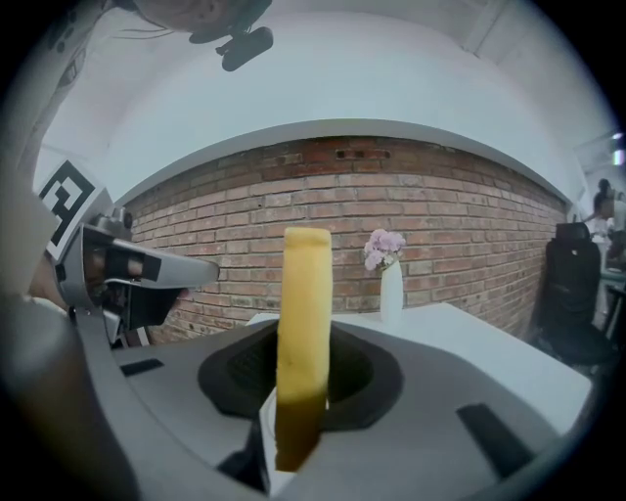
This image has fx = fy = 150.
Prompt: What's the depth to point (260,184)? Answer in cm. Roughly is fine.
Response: 55 cm

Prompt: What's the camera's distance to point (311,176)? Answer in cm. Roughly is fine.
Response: 53 cm

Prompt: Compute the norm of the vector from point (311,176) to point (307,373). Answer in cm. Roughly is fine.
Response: 58 cm

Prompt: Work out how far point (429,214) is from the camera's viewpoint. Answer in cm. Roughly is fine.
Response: 48 cm

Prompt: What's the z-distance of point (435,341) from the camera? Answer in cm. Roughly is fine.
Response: 28 cm

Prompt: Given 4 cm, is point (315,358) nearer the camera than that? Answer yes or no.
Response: no

